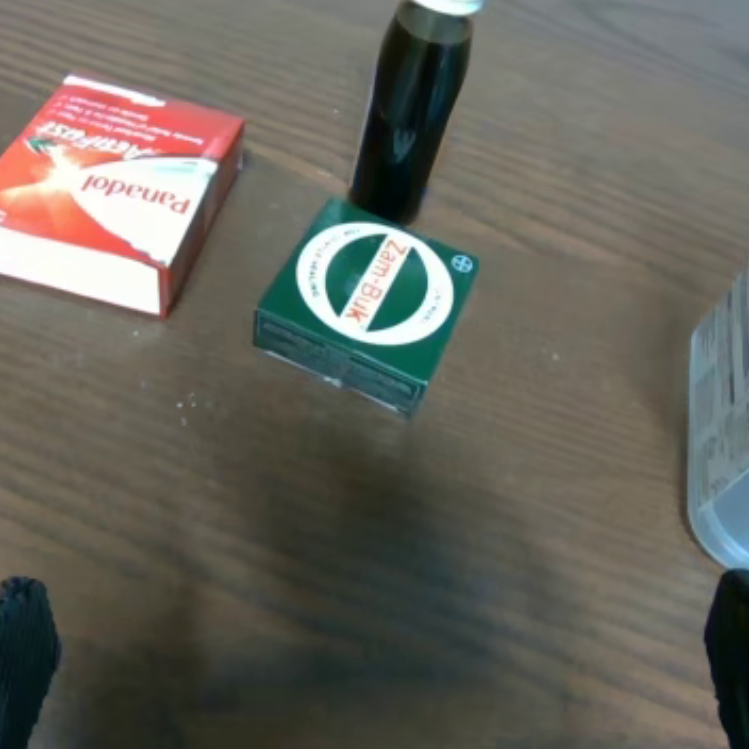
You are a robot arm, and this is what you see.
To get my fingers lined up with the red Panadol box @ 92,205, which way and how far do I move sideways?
left: 9.2 centimeters
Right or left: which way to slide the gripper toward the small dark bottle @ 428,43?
right
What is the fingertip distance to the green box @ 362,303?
15.2 centimeters
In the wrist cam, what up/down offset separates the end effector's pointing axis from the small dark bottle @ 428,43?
up: 6.8 centimeters
